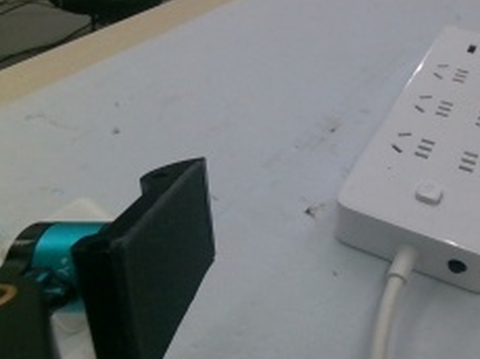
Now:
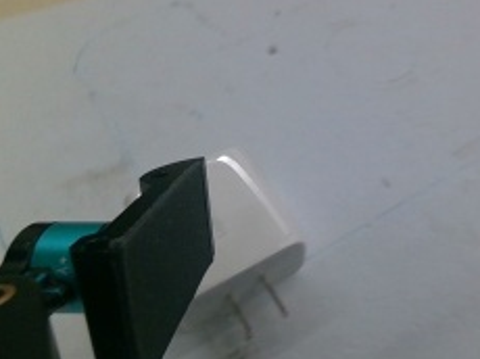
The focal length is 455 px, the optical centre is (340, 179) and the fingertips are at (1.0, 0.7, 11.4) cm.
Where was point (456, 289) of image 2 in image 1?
[273, 252]
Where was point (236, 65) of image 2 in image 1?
[87, 149]
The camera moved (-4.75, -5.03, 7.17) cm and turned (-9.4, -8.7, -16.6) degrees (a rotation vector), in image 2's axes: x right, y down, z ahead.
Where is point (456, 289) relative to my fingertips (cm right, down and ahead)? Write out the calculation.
Same point in image 1: (273, 252)
Lens distortion: small
With the camera's turn undone = (273, 252) rotated by (9.4, 8.7, 16.6) degrees = (335, 165)
Shift in y = 165 - 289 = -124 px
Pixels from centre = 165 - 179 = -14 px
Depth = (focal length * move down - pixels from centre * move ahead) / shift = (455 * (-5.03) - (-14) * 7.17) / (-124) = (-2288.65 - (-100.38)) / (-124) = -2188.27 / (-124) = 17.6 cm
Right of the camera = (x - centre x) * depth / focal length = (456 - 340) * 17.6 / 455 = 4.5 cm
Down from the camera = (y - centre y) * depth / focal length = (289 - 179) * 17.6 / 455 = 4.3 cm
From the fingertips = (right, down, depth) - fingertips = (4.5, 4.3, 17.6) - (1.0, 0.7, 11.4) = (3.5, 3.6, 6.2) cm
Between the fingers? no
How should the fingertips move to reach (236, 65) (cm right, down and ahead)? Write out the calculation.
Same point in image 1: (87, 149)
Lens distortion: small
With the camera's turn undone = (87, 149) rotated by (9.4, 8.7, 16.6) degrees = (192, 18)
Shift in y = 18 - 65 = -47 px
Pixels from centre = 18 - 179 = -161 px
Depth = (focal length * move down - pixels from centre * move ahead) / shift = (455 * (-5.03) - (-161) * 7.17) / (-47) = (-2288.65 - (-1154.37)) / (-47) = -1134.28 / (-47) = 24.1 cm
Right of the camera = (x - centre x) * depth / focal length = (236 - 340) * 24.1 / 455 = -5.5 cm
Down from the camera = (y - centre y) * depth / focal length = (65 - 179) * 24.1 / 455 = -6.0 cm
From the fingertips = (right, down, depth) - fingertips = (-5.5, -6.0, 24.1) - (1.0, 0.7, 11.4) = (-6.5, -6.7, 12.7) cm
Between the fingers? no
